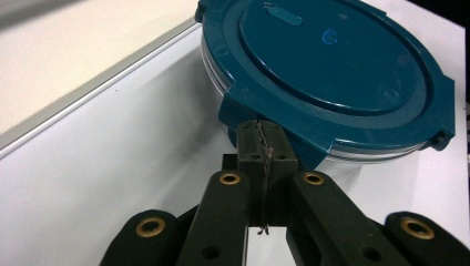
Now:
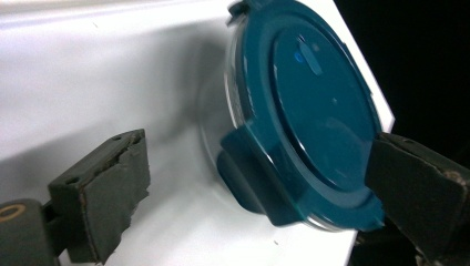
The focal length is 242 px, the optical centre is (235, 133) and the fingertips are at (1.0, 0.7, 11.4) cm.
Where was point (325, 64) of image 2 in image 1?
[304, 12]
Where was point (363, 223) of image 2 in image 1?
[427, 135]
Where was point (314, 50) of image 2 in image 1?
[287, 7]
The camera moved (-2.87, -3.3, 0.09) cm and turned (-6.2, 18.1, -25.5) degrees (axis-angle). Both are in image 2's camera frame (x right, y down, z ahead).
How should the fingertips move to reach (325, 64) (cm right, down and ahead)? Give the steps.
Same point in image 1: (304, 12)
Lens distortion: small
Corrected for the turn = (304, 12) rotated by (6.2, -18.1, 25.5) degrees = (279, 13)
Parallax in y = 13 − 64 = -51 px
Pixels from centre = 13 − 133 = -120 px
Depth = (focal length × move down − pixels from centre × move ahead) / parallax = (242 × (-3.3) − (-120) × 0.09) / (-51) = (-798.6 − (-10.8)) / (-51) = -787.8 / (-51) = 15.4 cm
Right of the camera = (x − centre x) × depth / focal length = (325 − 235) × 15.4 / 242 = 5.7 cm
Down from the camera = (y − centre y) × depth / focal length = (64 − 133) × 15.4 / 242 = -4.4 cm
From the fingertips = (right, down, depth) − fingertips = (5.7, -4.4, 15.4) − (1.0, 0.7, 11.4) = (4.7, -5.1, 4.0) cm
Between the fingers? no
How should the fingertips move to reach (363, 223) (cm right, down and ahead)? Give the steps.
Same point in image 1: (427, 135)
Lens distortion: small
Corrected for the turn = (427, 135) rotated by (6.2, -18.1, 25.5) degrees = (315, 165)
Parallax in y = 165 − 223 = -58 px
Pixels from centre = 165 − 133 = 32 px
Depth = (focal length × move down − pixels from centre × move ahead) / parallax = (242 × (-3.3) − 32 × 0.09) / (-58) = (-798.6 − 2.88) / (-58) = -801.48 / (-58) = 13.8 cm
Right of the camera = (x − centre x) × depth / focal length = (363 − 235) × 13.8 / 242 = 7.3 cm
Down from the camera = (y − centre y) × depth / focal length = (223 − 133) × 13.8 / 242 = 5.1 cm
From the fingertips = (right, down, depth) − fingertips = (7.3, 5.1, 13.8) − (1.0, 0.7, 11.4) = (6.3, 4.4, 2.4) cm
Between the fingers? no
